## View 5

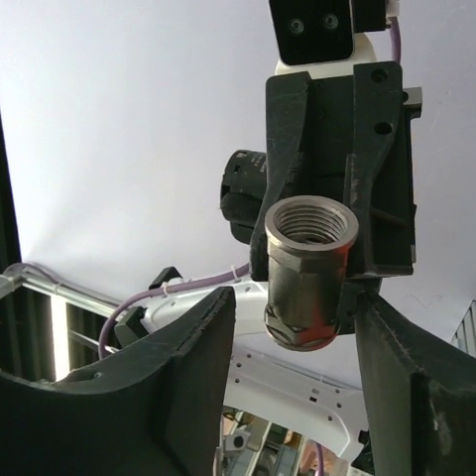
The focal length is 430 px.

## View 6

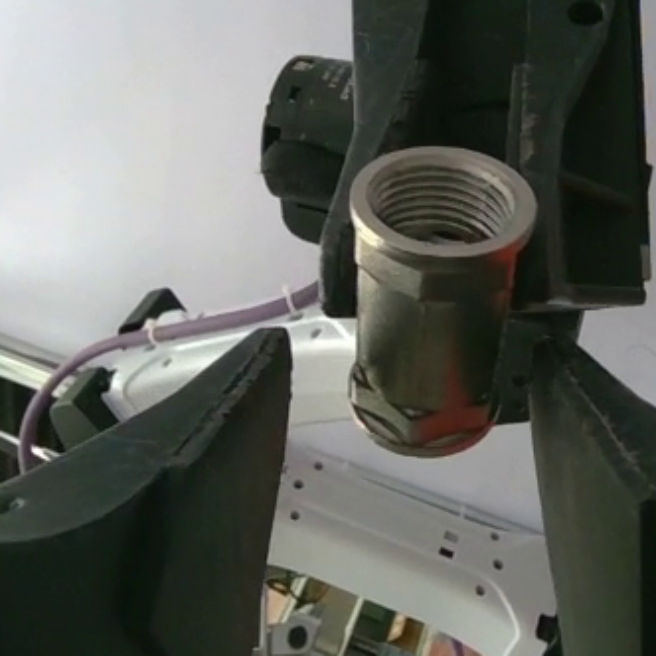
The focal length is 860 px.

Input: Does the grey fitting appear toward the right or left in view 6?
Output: right
